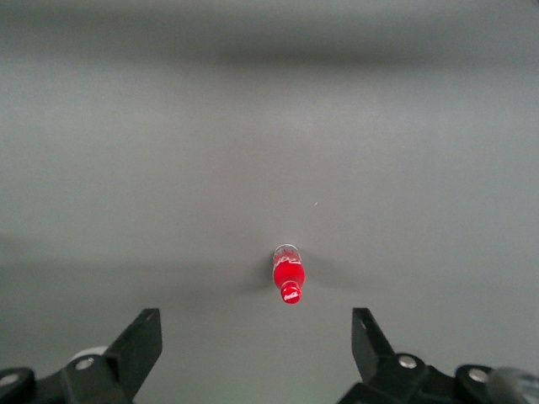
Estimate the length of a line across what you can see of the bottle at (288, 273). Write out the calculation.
Actual span ≈ 5.4 cm
Endpoints: (273, 273), (304, 273)
Span in pixels = 304 − 273 = 31 px
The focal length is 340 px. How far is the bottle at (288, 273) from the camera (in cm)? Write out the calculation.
Depth = focal length × actual span ÷ span in pixels = 340 × 5.4 ÷ 31 = 59.2 cm
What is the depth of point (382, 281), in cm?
64.9
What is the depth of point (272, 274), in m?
0.657
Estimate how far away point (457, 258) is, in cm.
64.3
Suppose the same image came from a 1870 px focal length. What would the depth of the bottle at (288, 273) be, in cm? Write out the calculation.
Depth = focal length × actual span ÷ span in pixels = 1870 × 5.4 ÷ 31 = 325.7 cm
